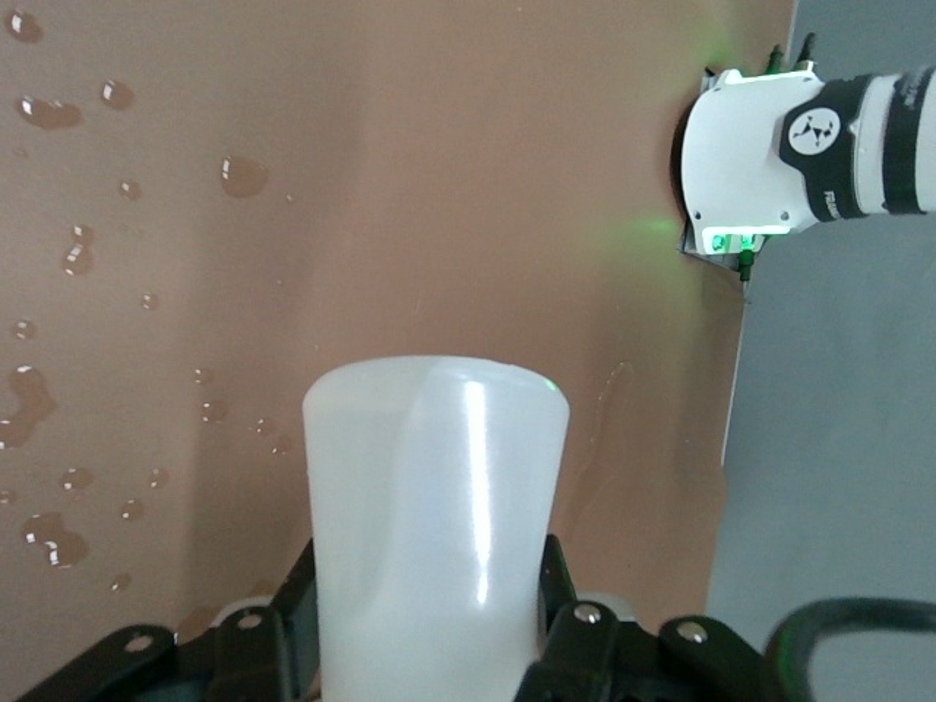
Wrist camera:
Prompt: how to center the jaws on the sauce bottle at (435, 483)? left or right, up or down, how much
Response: Right by 0.003 m, then up by 0.036 m.

